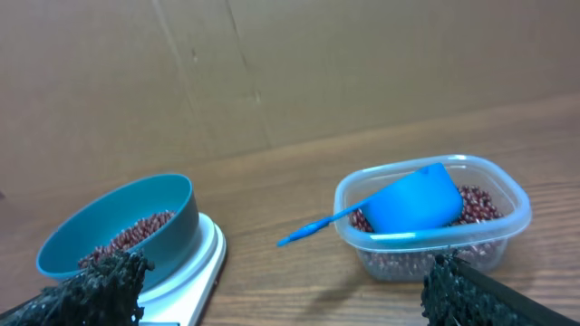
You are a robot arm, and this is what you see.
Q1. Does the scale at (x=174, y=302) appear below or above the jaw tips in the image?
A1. The scale at (x=174, y=302) appears below the jaw tips in the image.

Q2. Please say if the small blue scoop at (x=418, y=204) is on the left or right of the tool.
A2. I'm going with right.

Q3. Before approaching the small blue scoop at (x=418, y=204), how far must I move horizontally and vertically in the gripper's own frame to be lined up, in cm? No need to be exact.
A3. The in-plane displacement from the gripper axis to the small blue scoop at (x=418, y=204) amounts to 11 centimeters to the right and 6 centimeters down.

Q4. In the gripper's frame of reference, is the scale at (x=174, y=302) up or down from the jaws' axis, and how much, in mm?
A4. The up/down offset of the scale at (x=174, y=302) from the tool axis, in the end effector's frame, is 186 millimeters down.

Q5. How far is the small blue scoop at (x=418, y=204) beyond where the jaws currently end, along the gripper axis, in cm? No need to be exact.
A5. The small blue scoop at (x=418, y=204) is 13 centimeters ahead.

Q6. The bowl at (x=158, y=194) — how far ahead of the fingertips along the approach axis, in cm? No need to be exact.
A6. The bowl at (x=158, y=194) is 28 centimeters ahead.

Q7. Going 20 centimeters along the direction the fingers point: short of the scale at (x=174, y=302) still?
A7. No.

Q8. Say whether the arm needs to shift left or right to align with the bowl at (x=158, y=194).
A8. Easy: left.

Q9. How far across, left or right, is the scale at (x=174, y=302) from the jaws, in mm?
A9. Looks like 118 millimeters to the left.

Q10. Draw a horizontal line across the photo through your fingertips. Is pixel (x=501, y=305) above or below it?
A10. In the photo, pixel (x=501, y=305) is below the fingertips.

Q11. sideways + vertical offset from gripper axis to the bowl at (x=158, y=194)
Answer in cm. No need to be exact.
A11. The alignment correction needed for the bowl at (x=158, y=194) in the gripper's frame is 18 centimeters to the left and 14 centimeters down.

